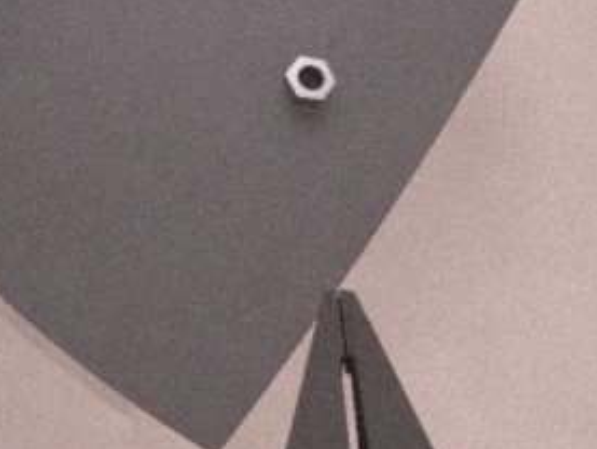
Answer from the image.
For the log: distance between the nut at 315,74 and the spot at 285,387?
=> About 0.836 m.
How far from the camera would you say the nut at 315,74 is?
=> I'd say 0.247 m.
Tell me the distance between the spot at 67,439 and the spot at 201,195.
=> They're about 0.626 m apart.
Looking at this photo, what's the depth of the spot at 477,182?
=> Its depth is about 1.109 m.
depth of the spot at 567,74
=> Close to 1.256 m.
Which one is more in the foreground, the spot at 70,93 or the spot at 67,439?
=> The spot at 70,93 is closest.
